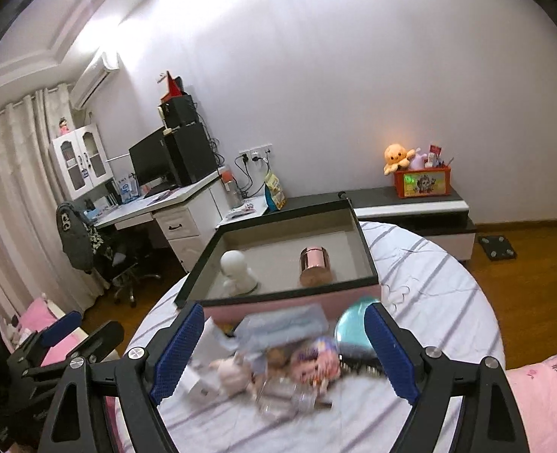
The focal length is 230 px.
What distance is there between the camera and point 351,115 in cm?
122.4

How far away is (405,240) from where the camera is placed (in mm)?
361

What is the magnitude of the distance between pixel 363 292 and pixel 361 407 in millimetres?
130

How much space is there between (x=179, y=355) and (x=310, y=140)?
144.8 centimetres

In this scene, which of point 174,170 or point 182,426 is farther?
point 174,170

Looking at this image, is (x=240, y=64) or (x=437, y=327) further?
(x=240, y=64)

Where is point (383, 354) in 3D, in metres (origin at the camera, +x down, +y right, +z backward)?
(0.053, 0.044, -0.080)

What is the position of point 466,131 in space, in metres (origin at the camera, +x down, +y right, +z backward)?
(-0.613, 1.145, -0.998)

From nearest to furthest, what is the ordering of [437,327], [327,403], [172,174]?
[327,403] < [437,327] < [172,174]

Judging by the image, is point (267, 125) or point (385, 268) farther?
point (267, 125)

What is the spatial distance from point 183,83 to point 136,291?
1.84m

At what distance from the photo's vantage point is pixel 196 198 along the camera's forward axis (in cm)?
130.8

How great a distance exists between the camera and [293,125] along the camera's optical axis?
1.36 metres

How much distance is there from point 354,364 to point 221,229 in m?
0.39

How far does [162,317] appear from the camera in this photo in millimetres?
360

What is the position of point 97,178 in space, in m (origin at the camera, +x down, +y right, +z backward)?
(-0.548, -1.914, -1.897)

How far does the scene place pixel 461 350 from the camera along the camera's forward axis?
0.540 feet

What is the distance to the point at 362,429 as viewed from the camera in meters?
0.14

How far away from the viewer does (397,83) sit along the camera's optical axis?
1034 millimetres

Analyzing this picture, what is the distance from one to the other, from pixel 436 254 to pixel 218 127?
1.56 m

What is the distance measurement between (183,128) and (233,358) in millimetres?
1423

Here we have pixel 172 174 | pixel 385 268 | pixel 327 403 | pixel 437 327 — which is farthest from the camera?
pixel 172 174

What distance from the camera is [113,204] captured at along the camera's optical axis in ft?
7.02
